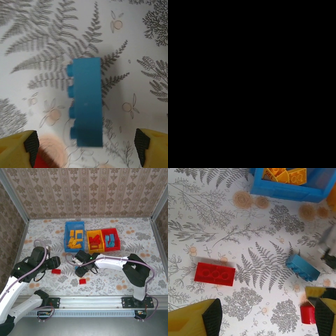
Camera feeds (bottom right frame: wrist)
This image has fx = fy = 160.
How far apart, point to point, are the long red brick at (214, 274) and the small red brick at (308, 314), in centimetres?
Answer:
Around 19.4 cm.
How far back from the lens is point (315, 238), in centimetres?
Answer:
Around 35.8 cm.
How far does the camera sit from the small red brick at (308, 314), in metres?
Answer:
Around 0.314 m.
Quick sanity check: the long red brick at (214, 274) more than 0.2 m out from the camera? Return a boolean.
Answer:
True
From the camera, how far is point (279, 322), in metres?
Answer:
Around 0.317 m.
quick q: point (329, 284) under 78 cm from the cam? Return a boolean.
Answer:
True
